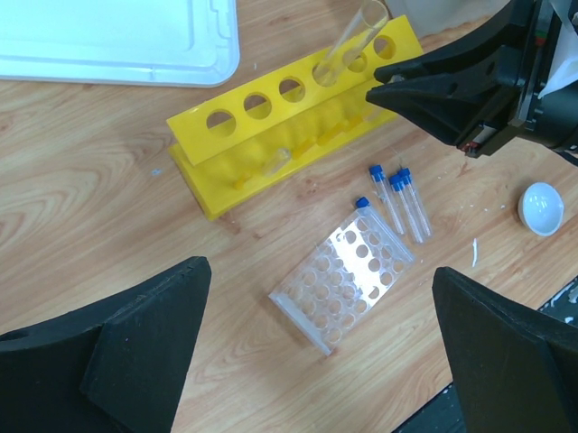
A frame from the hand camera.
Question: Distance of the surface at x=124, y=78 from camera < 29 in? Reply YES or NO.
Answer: YES

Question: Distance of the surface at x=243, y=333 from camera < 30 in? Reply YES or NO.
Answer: YES

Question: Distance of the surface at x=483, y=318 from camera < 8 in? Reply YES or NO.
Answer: YES

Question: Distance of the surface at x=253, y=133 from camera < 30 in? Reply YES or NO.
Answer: YES

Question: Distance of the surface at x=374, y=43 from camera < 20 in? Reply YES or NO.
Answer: YES

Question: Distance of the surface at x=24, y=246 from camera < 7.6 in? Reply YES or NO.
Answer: NO

